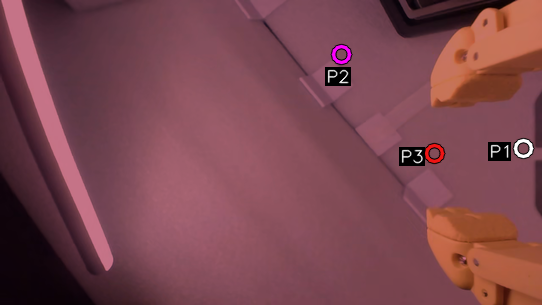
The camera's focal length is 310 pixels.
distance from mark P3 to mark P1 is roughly 0.185 m
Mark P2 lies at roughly 0.635 m from the camera.
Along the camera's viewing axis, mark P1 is 0.622 m out.
